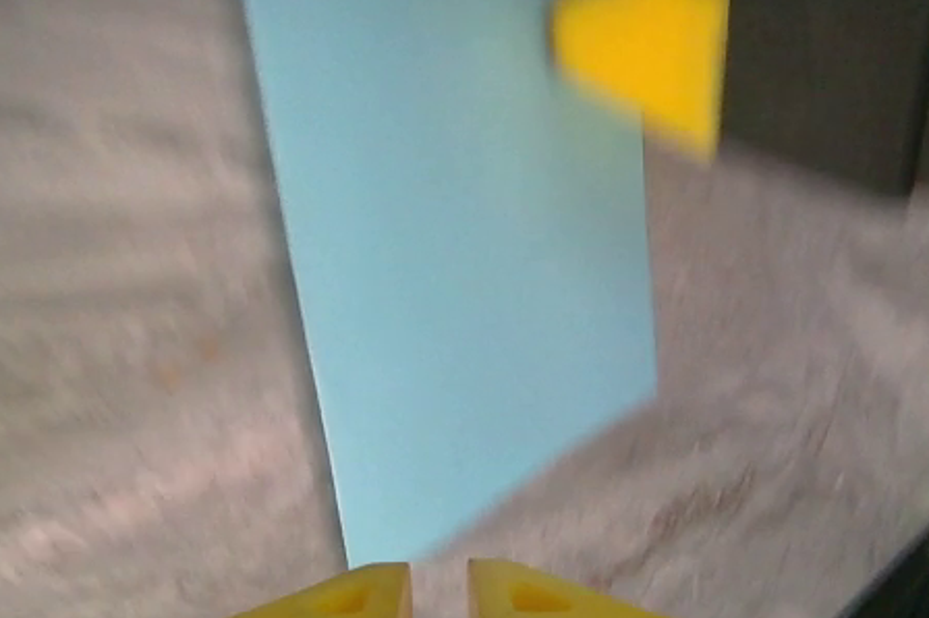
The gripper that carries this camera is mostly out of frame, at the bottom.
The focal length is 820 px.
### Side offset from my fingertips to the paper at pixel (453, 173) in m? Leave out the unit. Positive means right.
0.003

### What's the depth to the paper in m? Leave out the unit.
0.154

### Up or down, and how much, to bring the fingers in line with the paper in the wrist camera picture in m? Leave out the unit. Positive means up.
0.027

